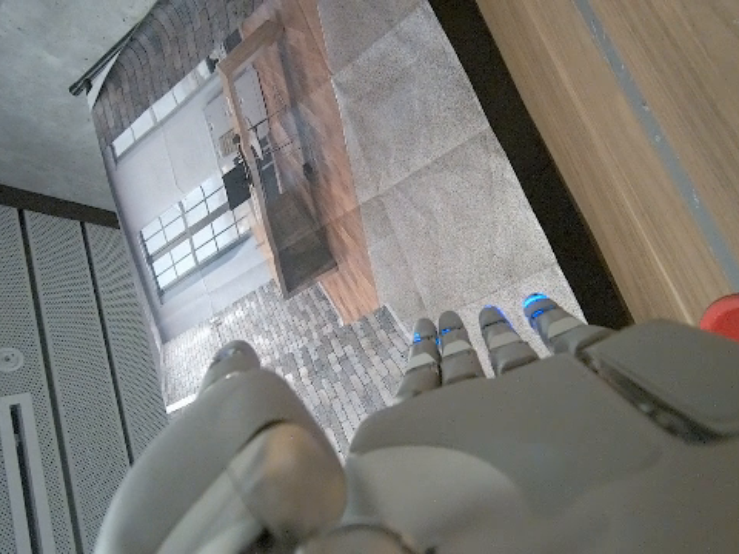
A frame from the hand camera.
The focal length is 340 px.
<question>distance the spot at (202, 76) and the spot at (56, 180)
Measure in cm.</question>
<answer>About 99.0 centimeters apart.</answer>
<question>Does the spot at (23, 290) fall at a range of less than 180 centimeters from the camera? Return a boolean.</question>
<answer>True</answer>
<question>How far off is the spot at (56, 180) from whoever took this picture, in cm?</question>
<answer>About 131.0 centimeters from the camera.</answer>
